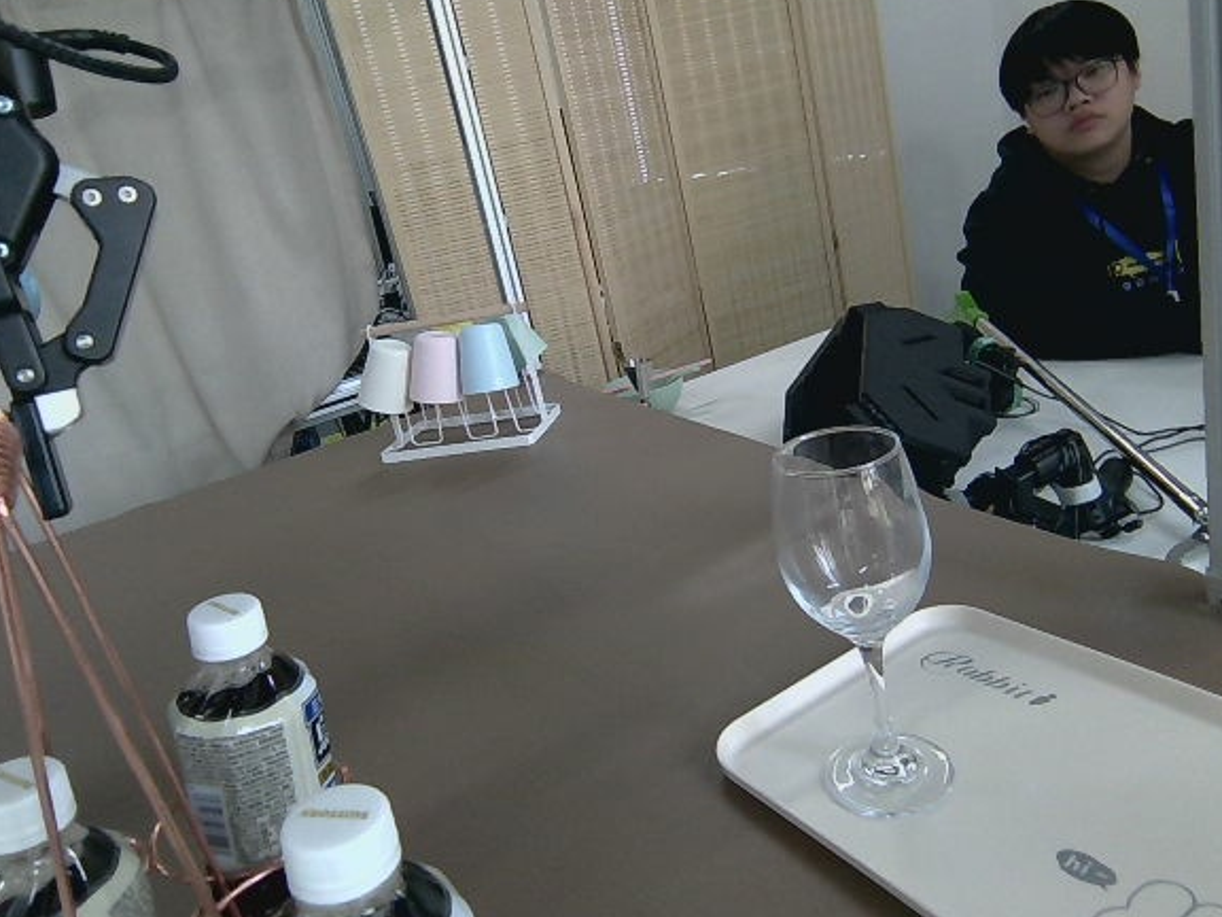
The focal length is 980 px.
### I'm curious how wide the white cap at column 340, row 841 is. Measure in mm.
33

### I'd like the distance from the camera to the white cap at column 340, row 841. Measure in mm.
282

